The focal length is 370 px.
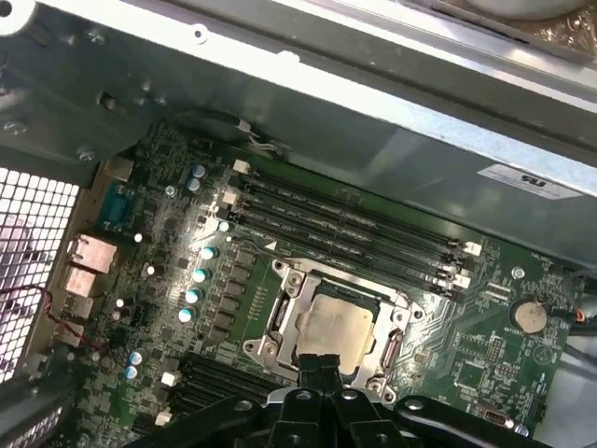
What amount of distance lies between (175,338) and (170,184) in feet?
0.325

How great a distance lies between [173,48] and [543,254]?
0.246 metres

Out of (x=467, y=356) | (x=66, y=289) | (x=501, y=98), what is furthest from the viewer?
(x=467, y=356)

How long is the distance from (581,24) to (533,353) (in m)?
0.226

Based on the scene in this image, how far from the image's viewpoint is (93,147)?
0.171m

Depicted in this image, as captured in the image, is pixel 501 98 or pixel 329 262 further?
pixel 329 262

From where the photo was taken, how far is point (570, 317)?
22.4cm

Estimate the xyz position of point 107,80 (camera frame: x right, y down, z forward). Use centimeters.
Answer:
(-7.6, -6.0, 14.8)

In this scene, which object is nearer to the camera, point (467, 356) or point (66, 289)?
point (66, 289)

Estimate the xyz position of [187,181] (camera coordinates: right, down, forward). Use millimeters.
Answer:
(-67, -29, 231)

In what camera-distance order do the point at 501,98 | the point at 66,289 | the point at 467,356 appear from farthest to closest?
the point at 467,356 → the point at 66,289 → the point at 501,98

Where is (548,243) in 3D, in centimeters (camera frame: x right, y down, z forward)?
(13.9, 0.8, 20.3)

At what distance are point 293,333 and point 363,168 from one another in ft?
0.358

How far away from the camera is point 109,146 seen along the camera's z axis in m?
0.179

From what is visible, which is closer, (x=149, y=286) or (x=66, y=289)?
(x=66, y=289)

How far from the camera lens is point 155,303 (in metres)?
0.237

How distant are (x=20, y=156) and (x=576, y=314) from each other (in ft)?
0.988

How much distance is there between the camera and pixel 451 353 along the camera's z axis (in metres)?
0.235

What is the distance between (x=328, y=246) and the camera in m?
0.236

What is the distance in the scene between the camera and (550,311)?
0.771 ft

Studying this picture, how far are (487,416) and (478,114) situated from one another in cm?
20.6

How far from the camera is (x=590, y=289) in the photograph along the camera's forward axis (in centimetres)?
24.9

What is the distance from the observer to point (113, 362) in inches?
9.32
